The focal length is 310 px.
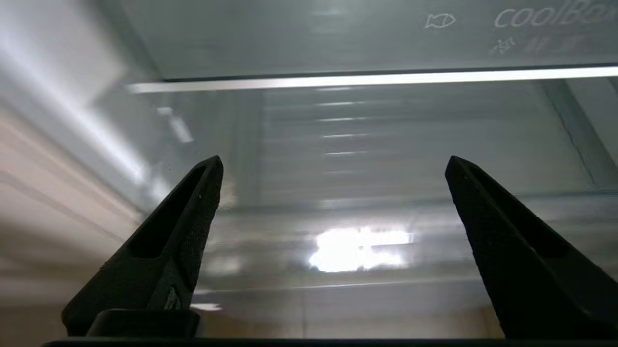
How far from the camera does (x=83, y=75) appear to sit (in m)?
0.174

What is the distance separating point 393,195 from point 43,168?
0.339 meters

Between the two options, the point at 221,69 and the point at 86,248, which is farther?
the point at 86,248

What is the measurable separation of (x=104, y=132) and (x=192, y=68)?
8.0cm

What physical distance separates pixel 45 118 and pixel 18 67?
0.035 meters

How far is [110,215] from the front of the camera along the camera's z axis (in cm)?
35.8

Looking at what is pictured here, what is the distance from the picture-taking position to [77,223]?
0.374 m

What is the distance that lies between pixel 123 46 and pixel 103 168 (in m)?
0.110

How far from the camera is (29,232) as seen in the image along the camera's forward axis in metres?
0.388

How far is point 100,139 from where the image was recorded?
0.209 meters

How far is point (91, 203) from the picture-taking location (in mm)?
331

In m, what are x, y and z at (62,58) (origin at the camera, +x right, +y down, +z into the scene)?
(-0.130, -0.060, 0.162)

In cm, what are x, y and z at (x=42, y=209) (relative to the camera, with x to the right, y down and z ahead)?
(-29.4, 4.1, 33.8)

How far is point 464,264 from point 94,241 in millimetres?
478

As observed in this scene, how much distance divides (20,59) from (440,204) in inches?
14.21

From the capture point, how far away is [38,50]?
0.509 ft

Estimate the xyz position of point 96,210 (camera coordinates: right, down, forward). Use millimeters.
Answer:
(-240, 42, 346)

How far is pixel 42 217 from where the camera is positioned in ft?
1.155

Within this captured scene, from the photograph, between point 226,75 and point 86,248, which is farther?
point 86,248

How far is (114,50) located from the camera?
0.169 metres
